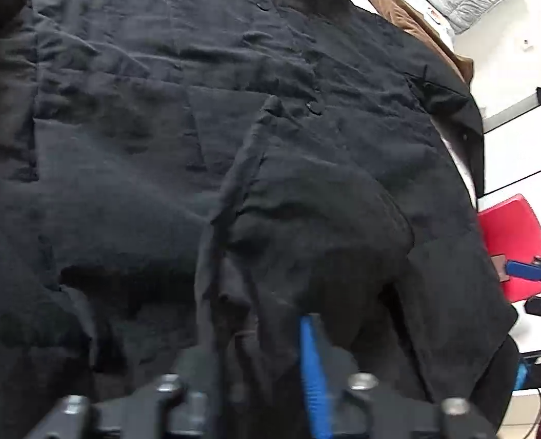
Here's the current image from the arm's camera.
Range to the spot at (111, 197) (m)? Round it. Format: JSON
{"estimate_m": 0.14}
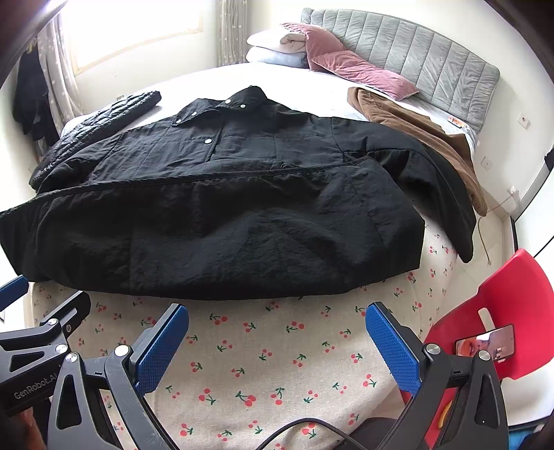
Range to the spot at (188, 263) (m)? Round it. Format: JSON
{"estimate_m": 0.18}
